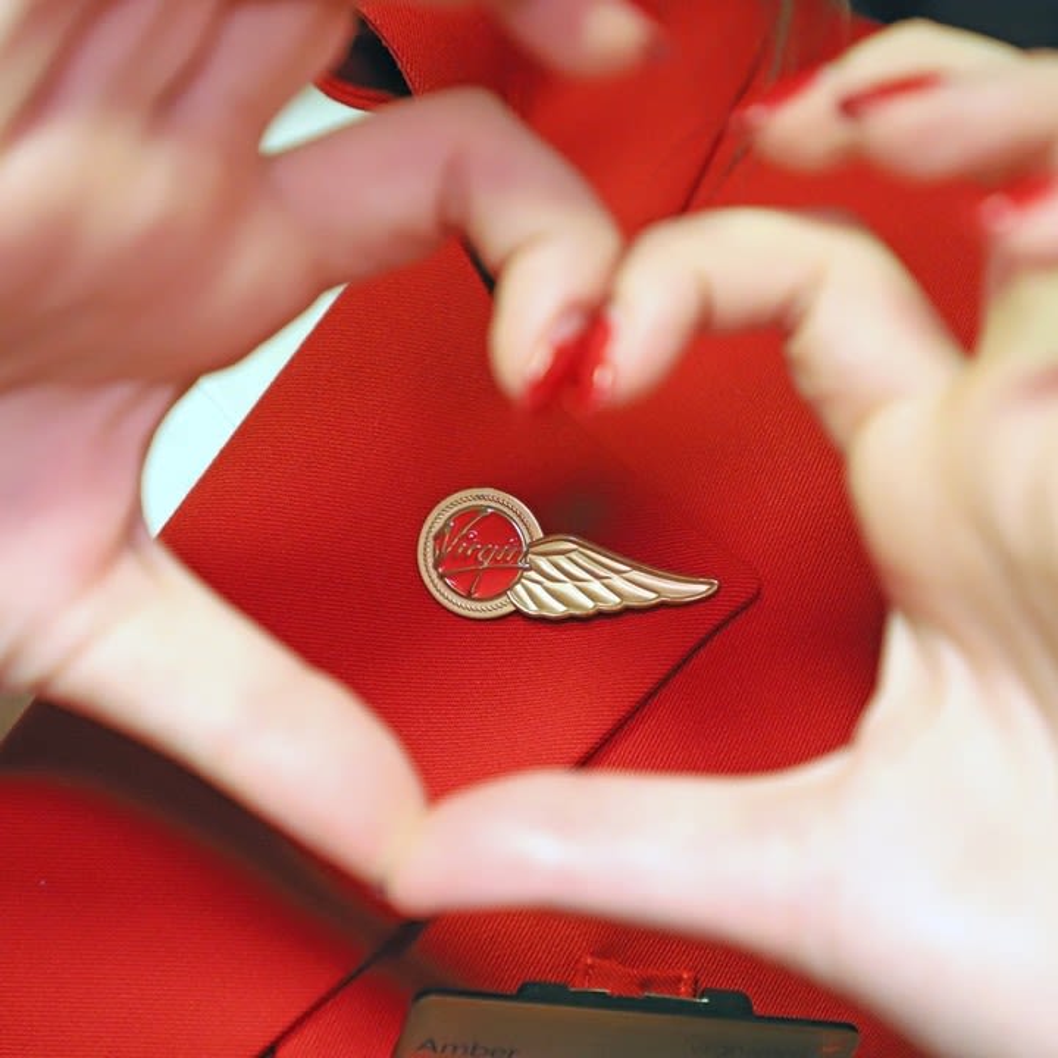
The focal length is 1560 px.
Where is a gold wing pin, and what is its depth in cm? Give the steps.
Pixel: (534, 566)
Opposite edges: (419, 542), (710, 595)
Apparent span = √((710 − 419)² + (595 − 542)²) = 296 px
Real span ≈ 5.3 cm
Depth = focal length × real span ÷ apparent span = 1560 × 5.3 ÷ 296 = 27.9 cm
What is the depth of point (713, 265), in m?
0.207
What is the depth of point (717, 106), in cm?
27.1
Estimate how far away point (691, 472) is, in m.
0.290
